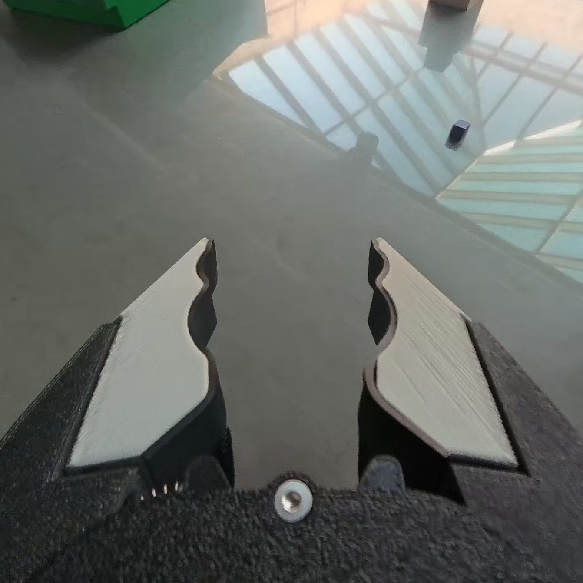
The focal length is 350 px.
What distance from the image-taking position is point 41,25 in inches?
15.82

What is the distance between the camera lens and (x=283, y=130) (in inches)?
11.20

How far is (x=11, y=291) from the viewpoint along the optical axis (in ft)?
0.695

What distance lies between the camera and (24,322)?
0.201 m

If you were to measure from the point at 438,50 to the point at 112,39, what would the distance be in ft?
1.164

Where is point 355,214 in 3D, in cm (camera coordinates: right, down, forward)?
(4.3, -5.4, 23.5)

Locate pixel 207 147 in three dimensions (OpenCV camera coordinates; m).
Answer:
(-0.068, -0.119, 0.277)

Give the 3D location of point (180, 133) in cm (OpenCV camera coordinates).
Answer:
(-9.3, -13.5, 28.7)

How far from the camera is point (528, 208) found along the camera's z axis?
0.232 m

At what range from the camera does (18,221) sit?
0.241m

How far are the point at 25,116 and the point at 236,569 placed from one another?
1.303ft

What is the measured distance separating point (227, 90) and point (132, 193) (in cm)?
14.7

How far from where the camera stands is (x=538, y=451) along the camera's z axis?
63mm

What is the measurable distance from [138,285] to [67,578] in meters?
0.181

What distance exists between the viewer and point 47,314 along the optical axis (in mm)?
203

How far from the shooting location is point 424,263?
21.2 centimetres

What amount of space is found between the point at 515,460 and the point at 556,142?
303 mm
